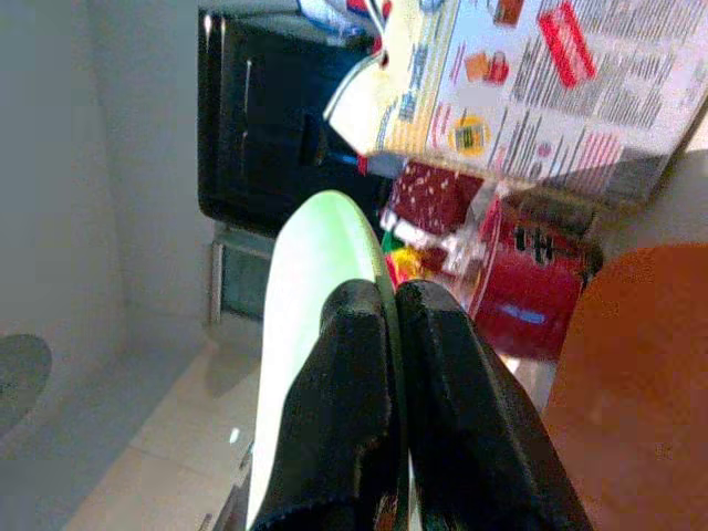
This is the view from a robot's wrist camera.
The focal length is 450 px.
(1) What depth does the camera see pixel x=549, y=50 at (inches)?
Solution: About 9.4 in.
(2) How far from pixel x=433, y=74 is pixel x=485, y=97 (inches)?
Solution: About 1.3 in.
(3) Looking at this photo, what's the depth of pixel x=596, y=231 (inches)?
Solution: About 12.8 in.
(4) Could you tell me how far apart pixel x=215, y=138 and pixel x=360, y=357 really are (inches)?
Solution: About 23.9 in.
